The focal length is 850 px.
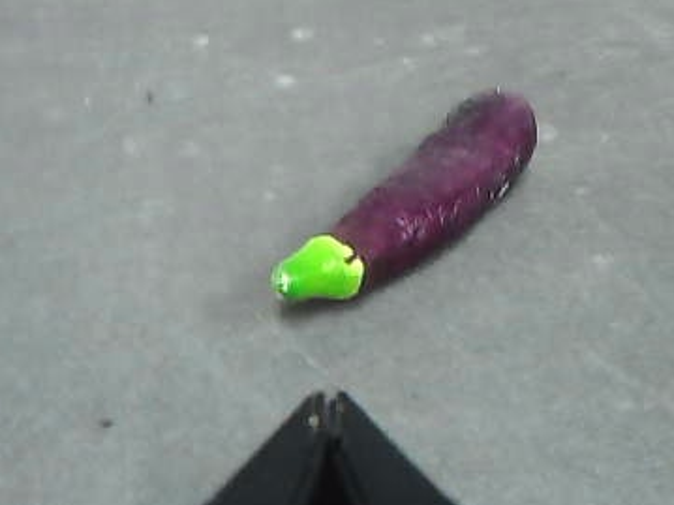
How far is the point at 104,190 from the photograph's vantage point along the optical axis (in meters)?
0.39

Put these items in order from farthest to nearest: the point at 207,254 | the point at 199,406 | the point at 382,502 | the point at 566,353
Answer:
the point at 207,254, the point at 566,353, the point at 199,406, the point at 382,502

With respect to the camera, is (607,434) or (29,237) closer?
(607,434)

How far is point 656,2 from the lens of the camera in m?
0.57

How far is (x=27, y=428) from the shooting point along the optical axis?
269 millimetres

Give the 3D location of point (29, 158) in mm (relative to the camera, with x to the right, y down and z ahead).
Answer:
(-149, -45, 411)

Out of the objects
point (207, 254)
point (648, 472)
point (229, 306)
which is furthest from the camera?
point (207, 254)

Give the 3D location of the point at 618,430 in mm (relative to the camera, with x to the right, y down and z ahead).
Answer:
(88, 56, 269)

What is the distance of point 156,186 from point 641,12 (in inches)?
13.94

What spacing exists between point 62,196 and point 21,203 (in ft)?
0.06

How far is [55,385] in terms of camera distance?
28.5cm

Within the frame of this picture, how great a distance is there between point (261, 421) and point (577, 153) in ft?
0.73

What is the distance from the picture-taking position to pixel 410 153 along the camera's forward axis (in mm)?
415

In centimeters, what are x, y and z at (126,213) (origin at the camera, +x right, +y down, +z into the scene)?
(-9.2, -1.7, 37.1)

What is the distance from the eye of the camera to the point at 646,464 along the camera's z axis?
0.26 metres

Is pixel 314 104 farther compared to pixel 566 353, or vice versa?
pixel 314 104

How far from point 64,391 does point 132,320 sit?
40 millimetres

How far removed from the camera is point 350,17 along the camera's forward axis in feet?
1.84

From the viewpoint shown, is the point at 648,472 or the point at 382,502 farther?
the point at 648,472

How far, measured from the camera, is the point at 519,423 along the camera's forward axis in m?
0.27

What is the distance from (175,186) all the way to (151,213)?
0.076 ft

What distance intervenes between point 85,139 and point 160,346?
167 mm

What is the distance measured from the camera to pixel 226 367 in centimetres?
29.2
